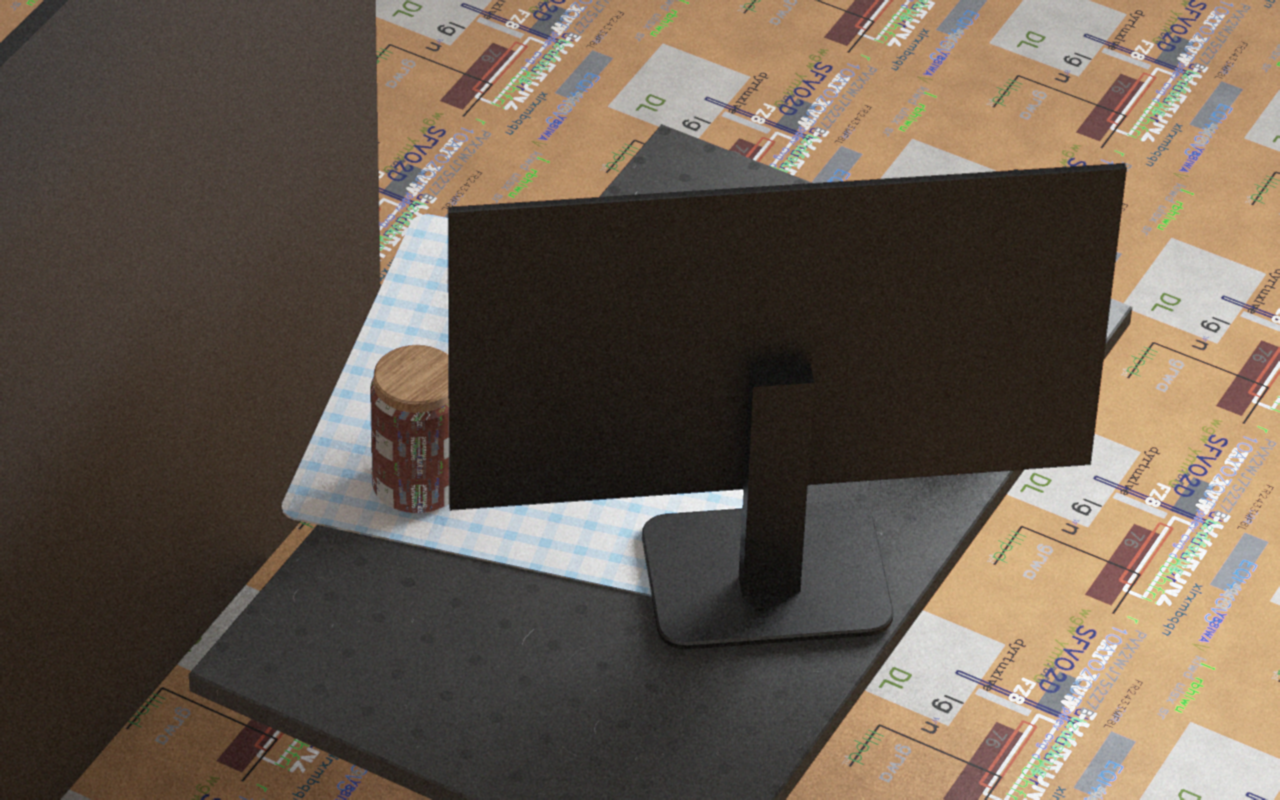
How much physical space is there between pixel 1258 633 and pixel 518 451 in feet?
4.186

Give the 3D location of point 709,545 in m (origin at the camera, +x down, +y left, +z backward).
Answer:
(0.136, -0.065, -4.722)

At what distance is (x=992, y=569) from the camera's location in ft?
18.334

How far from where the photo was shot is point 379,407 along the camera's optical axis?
4.674 metres

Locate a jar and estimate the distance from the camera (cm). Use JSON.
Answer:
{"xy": [410, 429], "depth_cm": 467.2}

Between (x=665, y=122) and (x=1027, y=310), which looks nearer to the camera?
(x=1027, y=310)

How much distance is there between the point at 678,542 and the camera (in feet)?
15.499

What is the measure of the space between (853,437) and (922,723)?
90.0cm

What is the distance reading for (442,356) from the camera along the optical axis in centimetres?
469.7

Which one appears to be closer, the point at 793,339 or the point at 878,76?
the point at 793,339

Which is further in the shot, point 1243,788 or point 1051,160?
point 1051,160

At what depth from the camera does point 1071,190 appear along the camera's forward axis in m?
4.404

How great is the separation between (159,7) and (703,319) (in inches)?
28.31

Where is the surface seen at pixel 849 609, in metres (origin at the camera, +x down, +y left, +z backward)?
(0.194, -0.194, -4.668)

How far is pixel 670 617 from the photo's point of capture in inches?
183.27

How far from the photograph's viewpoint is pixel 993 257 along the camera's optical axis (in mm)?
4449

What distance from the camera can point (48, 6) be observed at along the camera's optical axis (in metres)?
4.676

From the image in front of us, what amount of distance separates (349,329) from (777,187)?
126.0 centimetres
